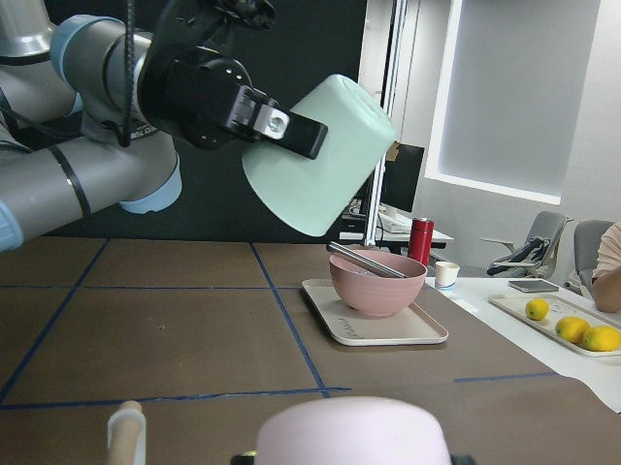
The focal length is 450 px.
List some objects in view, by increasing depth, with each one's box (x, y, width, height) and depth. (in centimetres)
1. pink bowl: [329, 250, 98, 67]; 83.1 cm
2. beige rectangular tray: [302, 279, 146, 67]; 86.2 cm
3. metal tongs: [326, 241, 82, 37]; 92.1 cm
4. yellow lemon: [582, 326, 39, 26]; 104.5 cm
5. yellow lemon: [555, 316, 35, 28]; 109.7 cm
6. yellow lemon: [525, 298, 24, 23]; 122.3 cm
7. red bottle: [408, 218, 26, 47]; 131.8 cm
8. beige rectangular tray: [488, 293, 133, 64]; 134.5 cm
9. white paper cup: [435, 262, 25, 27]; 137.2 cm
10. smartphone: [508, 279, 51, 15]; 155.5 cm

